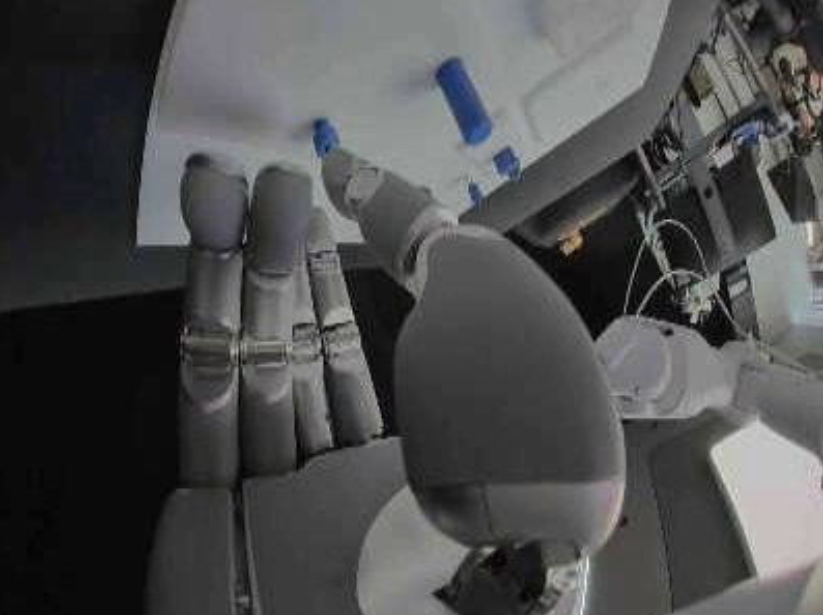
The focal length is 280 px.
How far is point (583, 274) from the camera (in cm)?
242.2
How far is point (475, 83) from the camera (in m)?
0.16
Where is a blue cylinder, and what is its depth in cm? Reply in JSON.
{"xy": [465, 104], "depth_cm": 12.3}
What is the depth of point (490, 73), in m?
0.16
